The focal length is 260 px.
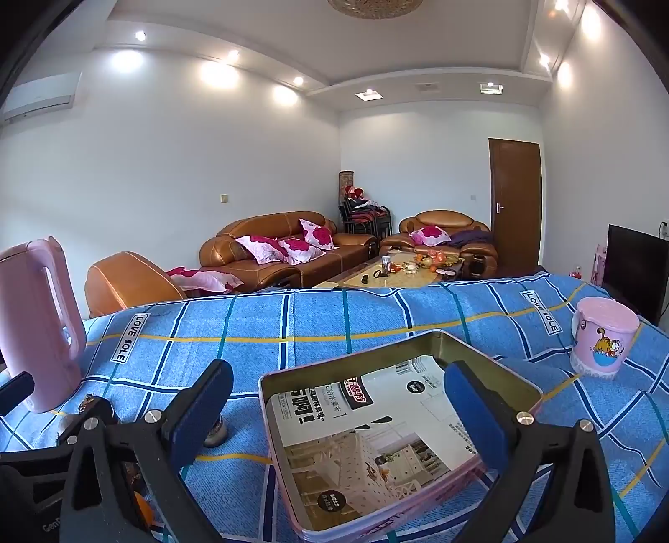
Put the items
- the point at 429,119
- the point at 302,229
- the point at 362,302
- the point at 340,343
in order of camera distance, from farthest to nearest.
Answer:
the point at 429,119, the point at 302,229, the point at 362,302, the point at 340,343

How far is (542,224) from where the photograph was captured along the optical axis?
298.7cm

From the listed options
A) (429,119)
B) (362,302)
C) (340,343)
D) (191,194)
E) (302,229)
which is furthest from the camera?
(429,119)

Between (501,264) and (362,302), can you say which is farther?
(501,264)

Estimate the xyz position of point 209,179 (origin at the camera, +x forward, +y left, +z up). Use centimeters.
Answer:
(222.6, 130.1, 110.2)

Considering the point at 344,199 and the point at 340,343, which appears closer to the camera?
the point at 340,343

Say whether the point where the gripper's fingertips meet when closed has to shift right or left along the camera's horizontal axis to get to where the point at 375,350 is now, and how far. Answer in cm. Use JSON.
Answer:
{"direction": "right", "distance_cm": 3.6}

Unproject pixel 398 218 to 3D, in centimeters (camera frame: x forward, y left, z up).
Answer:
(410.6, -102.5, 115.4)

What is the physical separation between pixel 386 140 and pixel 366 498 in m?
4.64

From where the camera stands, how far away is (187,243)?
214.0 centimetres

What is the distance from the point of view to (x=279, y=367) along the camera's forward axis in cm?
27.7

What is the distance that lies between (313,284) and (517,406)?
2.17 metres

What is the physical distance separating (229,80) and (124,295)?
2.78 metres

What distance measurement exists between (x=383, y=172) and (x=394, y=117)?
1.05 metres

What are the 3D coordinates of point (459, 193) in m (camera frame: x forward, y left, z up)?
(3.530, -1.927, 1.483)

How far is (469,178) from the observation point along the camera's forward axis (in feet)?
11.13

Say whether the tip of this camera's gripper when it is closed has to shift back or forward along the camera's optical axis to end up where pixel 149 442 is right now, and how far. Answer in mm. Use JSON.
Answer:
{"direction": "back", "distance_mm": 83}

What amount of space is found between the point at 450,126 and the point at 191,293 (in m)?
4.24

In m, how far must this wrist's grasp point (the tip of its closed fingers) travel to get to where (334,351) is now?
0.17

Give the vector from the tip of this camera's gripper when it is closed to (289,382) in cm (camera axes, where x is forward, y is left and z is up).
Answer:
(9.5, 4.5, -5.2)

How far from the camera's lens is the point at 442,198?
12.053 feet

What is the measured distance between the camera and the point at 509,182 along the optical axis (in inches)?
121.62

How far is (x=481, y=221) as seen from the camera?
11.403 ft

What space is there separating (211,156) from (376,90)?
8.889 feet

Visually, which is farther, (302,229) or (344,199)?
(344,199)

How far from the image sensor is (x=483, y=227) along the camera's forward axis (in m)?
3.19

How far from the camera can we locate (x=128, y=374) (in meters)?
0.23
